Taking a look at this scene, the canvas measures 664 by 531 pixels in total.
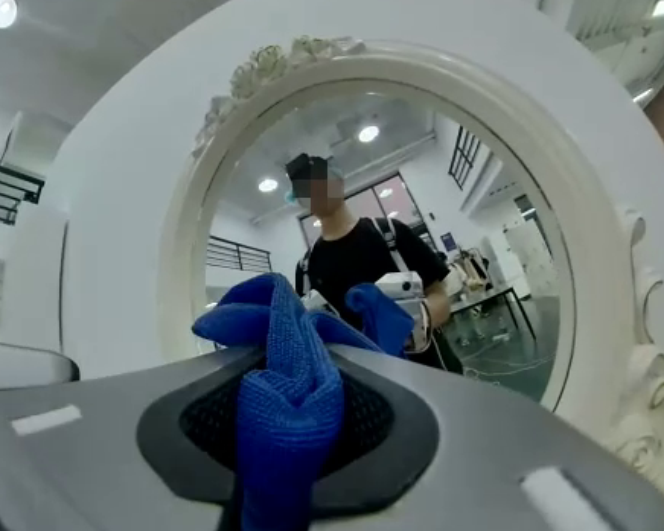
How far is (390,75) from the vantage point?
0.23 m

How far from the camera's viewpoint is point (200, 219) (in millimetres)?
323

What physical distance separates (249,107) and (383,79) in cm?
19.9

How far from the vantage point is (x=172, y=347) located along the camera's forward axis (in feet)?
0.91

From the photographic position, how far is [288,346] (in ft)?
0.29

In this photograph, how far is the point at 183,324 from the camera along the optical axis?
290mm

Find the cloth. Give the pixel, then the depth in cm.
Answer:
[288,417], 6.8 cm

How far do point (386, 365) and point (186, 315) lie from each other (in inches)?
12.40

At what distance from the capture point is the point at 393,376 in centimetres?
7.8

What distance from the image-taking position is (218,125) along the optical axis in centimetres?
28.3

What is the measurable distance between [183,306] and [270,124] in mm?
318

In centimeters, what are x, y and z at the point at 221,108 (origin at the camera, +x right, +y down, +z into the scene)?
(-16.6, -24.1, 27.6)

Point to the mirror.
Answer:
(477, 227)

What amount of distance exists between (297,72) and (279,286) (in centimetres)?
31.4

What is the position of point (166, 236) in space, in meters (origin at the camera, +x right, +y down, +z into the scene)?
(-0.252, -0.038, 0.296)

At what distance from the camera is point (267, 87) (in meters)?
0.27

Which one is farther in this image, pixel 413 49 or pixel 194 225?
pixel 194 225

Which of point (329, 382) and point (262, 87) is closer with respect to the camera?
point (329, 382)

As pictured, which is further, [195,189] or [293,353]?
[195,189]
